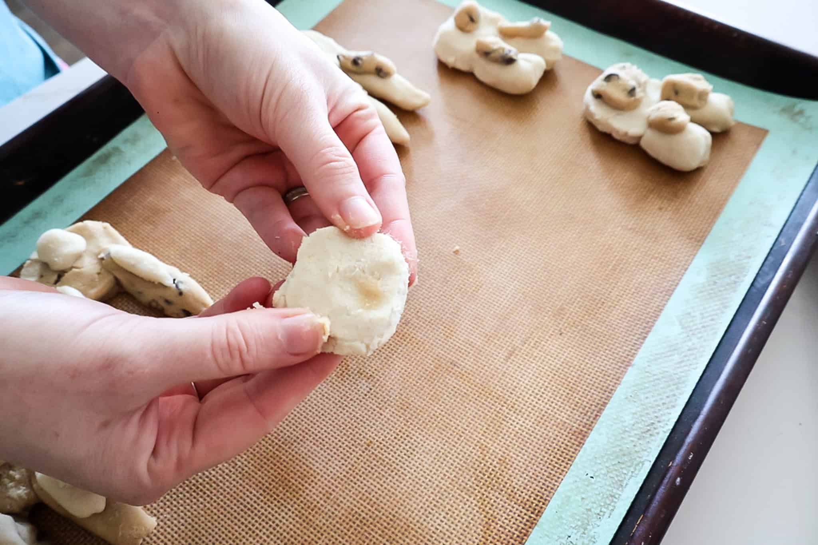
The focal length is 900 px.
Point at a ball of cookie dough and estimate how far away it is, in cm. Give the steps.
Position in the image: (349, 288)
Opposite edges: (302, 242), (394, 330)
Size in the image = √((394 - 302)² + (330 - 242)²) = 127 px
Actual size ≈ 4.4 cm
Distance = focal length × actual size / size in the image = 900 × 4.4 / 127 = 31.2 cm
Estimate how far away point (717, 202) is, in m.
0.454
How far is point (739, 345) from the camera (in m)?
0.384
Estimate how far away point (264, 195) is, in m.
0.368
